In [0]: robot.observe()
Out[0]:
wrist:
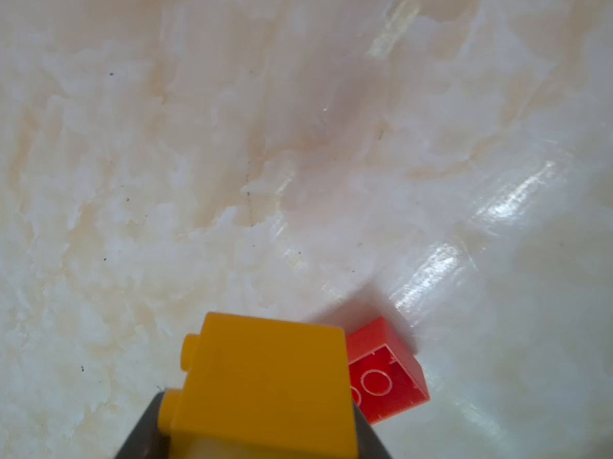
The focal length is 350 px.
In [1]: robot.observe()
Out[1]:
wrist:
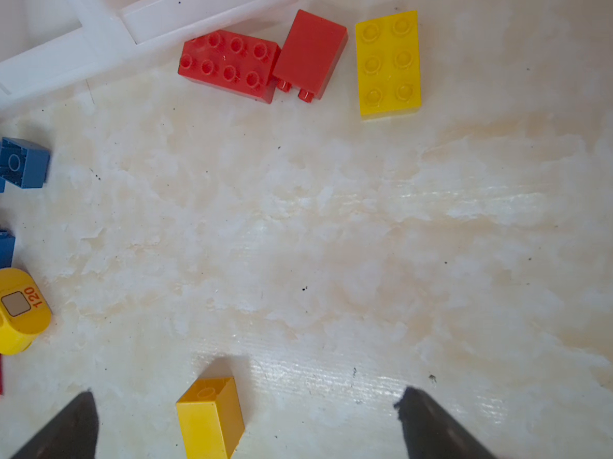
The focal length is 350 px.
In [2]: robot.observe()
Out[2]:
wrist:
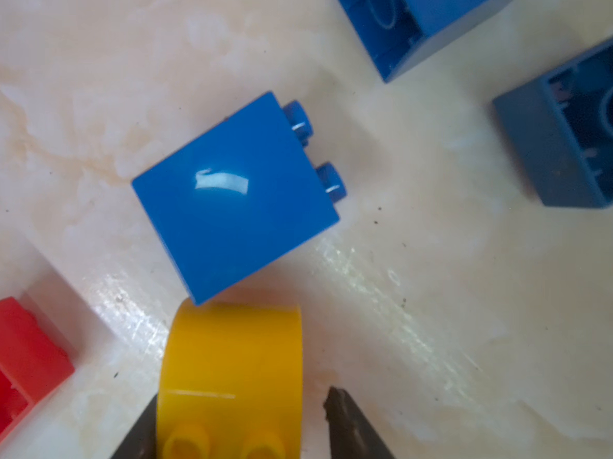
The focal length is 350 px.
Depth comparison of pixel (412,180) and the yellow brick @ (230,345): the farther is pixel (412,180).
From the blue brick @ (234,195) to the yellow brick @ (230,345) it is 32 millimetres.
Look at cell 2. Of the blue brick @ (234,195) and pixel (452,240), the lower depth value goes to the blue brick @ (234,195).
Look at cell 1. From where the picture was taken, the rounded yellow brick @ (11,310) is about 249 millimetres away.
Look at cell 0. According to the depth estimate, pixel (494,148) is 152 millimetres from the camera.
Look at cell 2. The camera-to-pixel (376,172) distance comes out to 113 millimetres.
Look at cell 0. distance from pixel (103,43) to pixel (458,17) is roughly 154 millimetres
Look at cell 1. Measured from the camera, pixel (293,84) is 217 millimetres away.
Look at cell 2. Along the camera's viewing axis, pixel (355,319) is 115 millimetres out.
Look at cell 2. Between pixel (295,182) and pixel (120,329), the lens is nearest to pixel (295,182).
